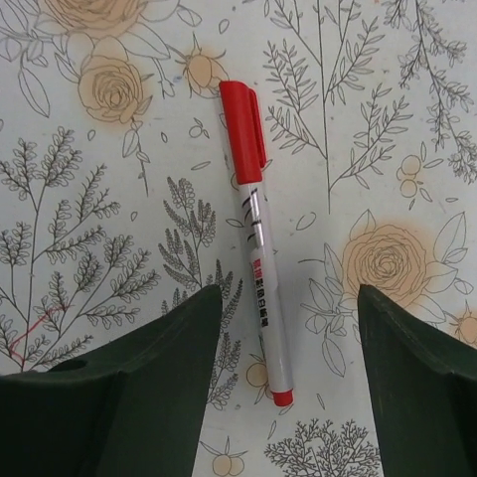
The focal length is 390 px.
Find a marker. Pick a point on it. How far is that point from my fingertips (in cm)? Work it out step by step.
Where the fingertips would meet: pixel (288, 293), depth: about 14.9 cm
Marker: pixel (242, 116), depth: about 16.0 cm
Forward = object depth - fingertip depth = 16.0 - 14.9 = 1.1 cm
Right of the fingertips: about -1.9 cm
Down from the fingertips: about -7.1 cm
Total distance = sqrt(forward^2 + right^2 + down^2) = sqrt(1.1^2 + (-1.9)^2 + (-7.1)^2) = 7.4 cm
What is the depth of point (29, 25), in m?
0.155
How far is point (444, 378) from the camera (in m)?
0.066
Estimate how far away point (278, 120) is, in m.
0.169
